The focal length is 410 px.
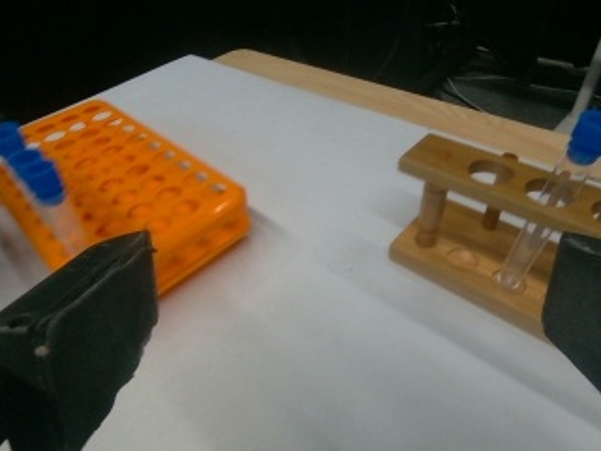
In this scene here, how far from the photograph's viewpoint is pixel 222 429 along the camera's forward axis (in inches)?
8.36

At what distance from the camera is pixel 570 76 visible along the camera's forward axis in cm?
179.5

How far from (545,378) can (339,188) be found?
0.202 meters

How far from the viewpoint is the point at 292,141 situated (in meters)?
0.412

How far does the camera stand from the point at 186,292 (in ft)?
0.924

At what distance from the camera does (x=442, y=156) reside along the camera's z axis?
225mm

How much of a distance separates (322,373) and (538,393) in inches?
4.47

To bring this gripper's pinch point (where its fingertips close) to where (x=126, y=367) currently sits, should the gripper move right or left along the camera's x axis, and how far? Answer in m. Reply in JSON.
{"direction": "left", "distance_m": 0.043}

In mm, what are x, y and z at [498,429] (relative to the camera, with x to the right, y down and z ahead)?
(98, 101, 199)

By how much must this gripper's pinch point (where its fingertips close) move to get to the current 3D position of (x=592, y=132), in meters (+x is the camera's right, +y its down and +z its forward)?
(0.110, -0.045, 0.053)

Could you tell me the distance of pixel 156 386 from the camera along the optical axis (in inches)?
9.17

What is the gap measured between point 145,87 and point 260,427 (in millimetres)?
478

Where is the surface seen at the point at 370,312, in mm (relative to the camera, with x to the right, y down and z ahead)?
(44, 55, 256)

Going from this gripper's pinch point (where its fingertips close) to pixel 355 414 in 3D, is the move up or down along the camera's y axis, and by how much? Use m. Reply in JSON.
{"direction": "down", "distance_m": 0.092}

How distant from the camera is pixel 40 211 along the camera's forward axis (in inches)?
8.43

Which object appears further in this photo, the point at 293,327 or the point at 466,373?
the point at 293,327

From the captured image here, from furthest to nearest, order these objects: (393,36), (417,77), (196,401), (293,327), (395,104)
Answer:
1. (417,77)
2. (393,36)
3. (395,104)
4. (293,327)
5. (196,401)

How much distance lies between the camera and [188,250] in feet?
0.915

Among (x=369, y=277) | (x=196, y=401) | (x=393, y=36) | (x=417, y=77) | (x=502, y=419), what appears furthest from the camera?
(x=417, y=77)

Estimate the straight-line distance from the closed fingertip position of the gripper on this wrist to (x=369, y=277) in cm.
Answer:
17.1

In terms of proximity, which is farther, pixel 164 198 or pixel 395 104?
pixel 395 104

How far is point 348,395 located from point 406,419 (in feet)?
0.105

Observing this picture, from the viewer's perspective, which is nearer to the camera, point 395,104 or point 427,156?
point 427,156

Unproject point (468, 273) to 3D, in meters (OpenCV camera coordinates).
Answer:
(0.105, 0.030, 0.253)

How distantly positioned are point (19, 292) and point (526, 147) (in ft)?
1.516

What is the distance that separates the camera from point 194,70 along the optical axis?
1.882 ft

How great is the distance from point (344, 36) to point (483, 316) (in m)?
1.473
